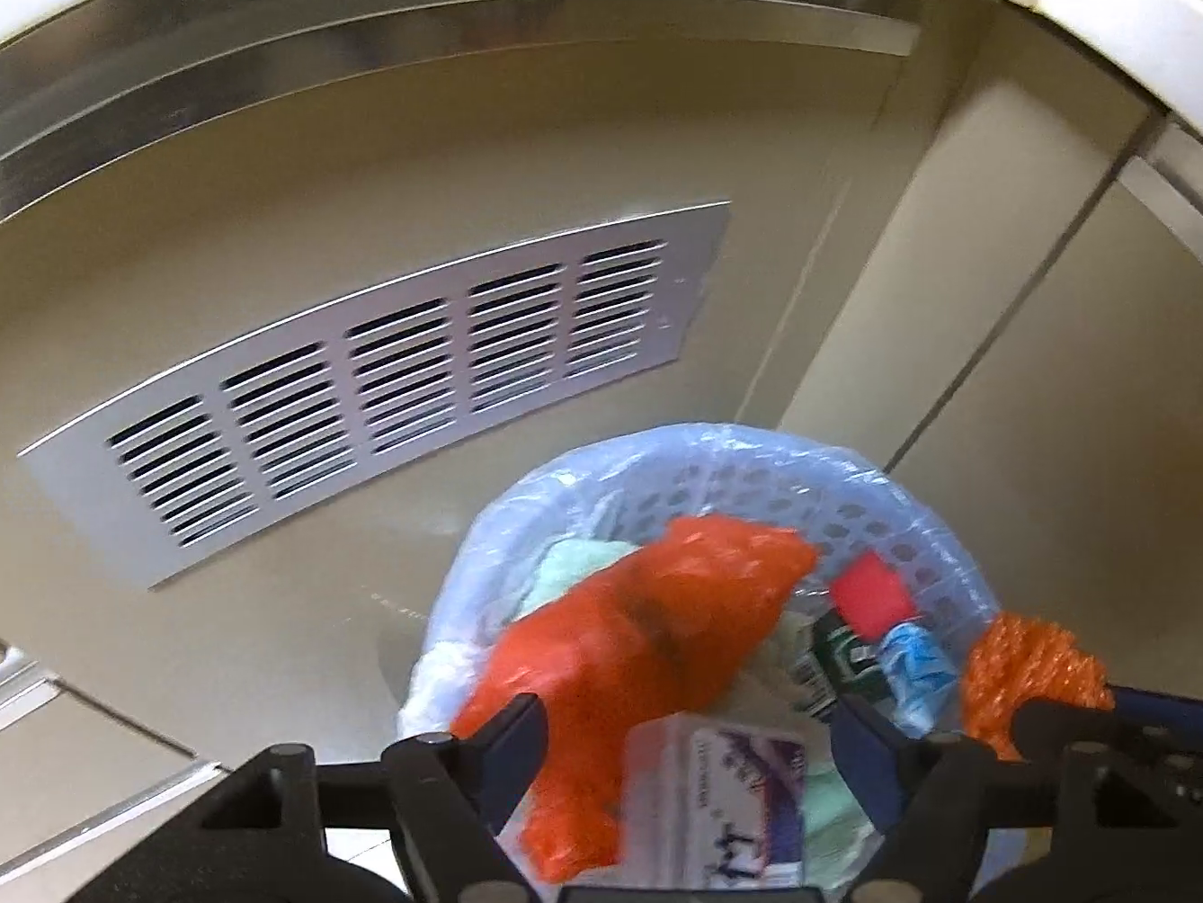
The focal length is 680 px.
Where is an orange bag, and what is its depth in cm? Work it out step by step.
Pixel: (637, 640)
Edge pixels: (529, 613), (678, 713)
Size in the image = sqrt((678 - 529)^2 + (713 - 613)^2) = 179 px
Real size ≈ 6.0 cm
Depth = focal length * real size / size in the image = 680 * 6.0 / 179 = 22.8 cm
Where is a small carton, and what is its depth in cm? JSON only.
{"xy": [717, 802], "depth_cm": 19.9}
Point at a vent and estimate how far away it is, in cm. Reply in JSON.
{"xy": [395, 379], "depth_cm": 18.6}
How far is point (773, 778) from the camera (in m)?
0.208
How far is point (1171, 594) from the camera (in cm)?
23.0
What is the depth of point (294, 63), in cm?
8.6
